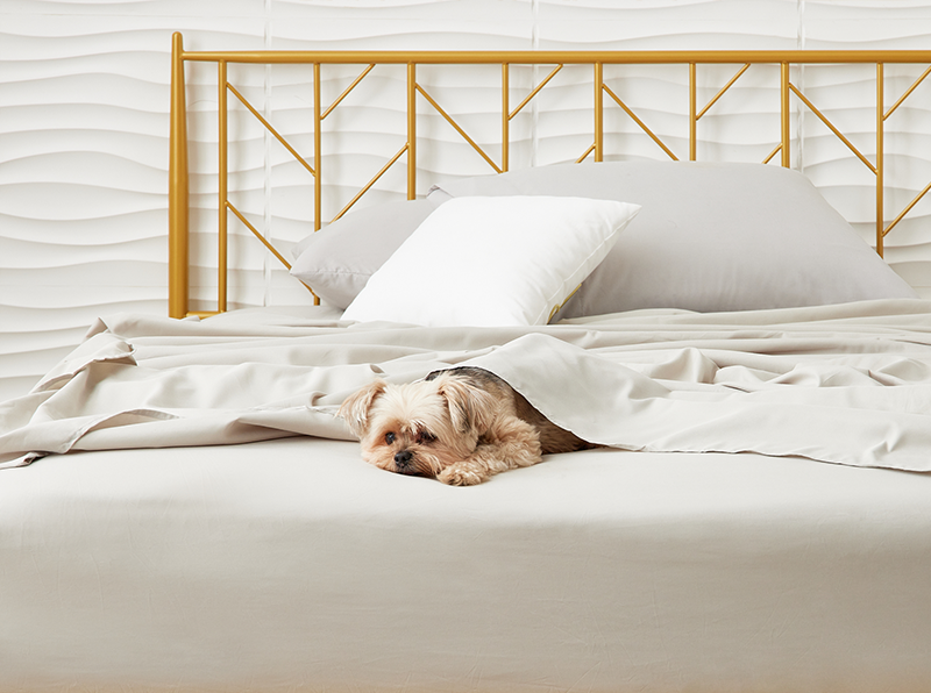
[request] Measure the straight-line distance from the vertical metal bar at column 177, row 191 to the diagonal metal bar at column 262, row 238. Answer in centimeters. A rough figure will do.
[reply] 17 cm
[request] Let me know the depth of the diagonal metal bar at column 262, row 238. Answer in centimeters. A rough figure will do.
[reply] 210 cm
[request] Of the gray pillow at column 710, row 238 and the small tan dog at column 453, row 428, which lies nearer to the camera?
[reply] the small tan dog
